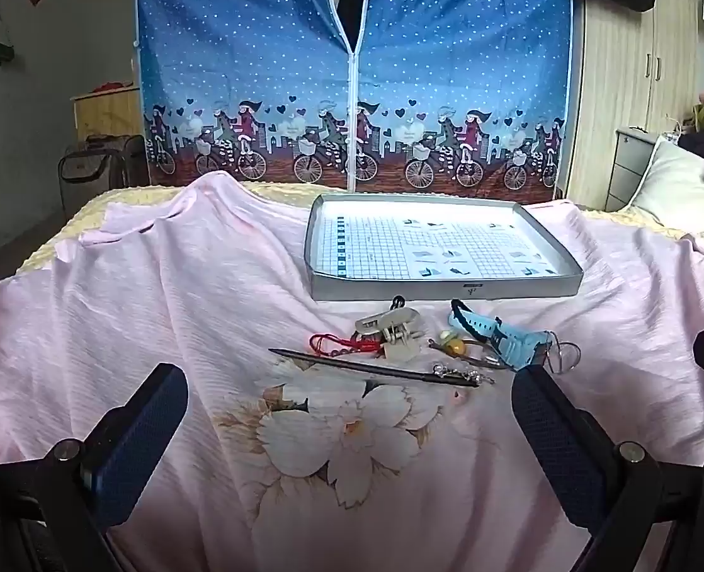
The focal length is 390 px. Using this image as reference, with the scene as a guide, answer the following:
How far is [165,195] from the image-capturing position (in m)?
0.668

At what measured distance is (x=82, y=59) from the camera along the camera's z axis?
178.6 cm

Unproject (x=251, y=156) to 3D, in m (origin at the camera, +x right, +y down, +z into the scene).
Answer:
(-0.335, -0.427, 1.206)

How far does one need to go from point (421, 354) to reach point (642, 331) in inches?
11.17

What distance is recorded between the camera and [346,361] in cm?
31.6

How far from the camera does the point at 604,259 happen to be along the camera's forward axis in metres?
0.478

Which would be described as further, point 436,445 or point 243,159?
point 243,159

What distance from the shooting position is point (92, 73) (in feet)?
6.182

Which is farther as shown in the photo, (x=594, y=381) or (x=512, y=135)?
(x=512, y=135)

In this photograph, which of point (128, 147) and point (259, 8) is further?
point (128, 147)

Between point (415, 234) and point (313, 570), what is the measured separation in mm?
474

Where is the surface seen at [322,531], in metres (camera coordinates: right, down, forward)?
(-0.015, 0.135, 0.180)

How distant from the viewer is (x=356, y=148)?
1.179 metres

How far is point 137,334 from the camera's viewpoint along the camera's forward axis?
30.4cm

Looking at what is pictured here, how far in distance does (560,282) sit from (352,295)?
0.257 m

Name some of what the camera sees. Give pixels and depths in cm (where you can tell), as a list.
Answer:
- pink floral sheet (143, 310): 32.9 cm
- grey tray (445, 290): 42.5 cm
- blue watch (508, 336): 34.0 cm
- dark hair stick (357, 367): 30.7 cm
- red cord (338, 342)

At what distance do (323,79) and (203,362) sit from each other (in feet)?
3.467

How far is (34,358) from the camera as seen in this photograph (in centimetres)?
24.9
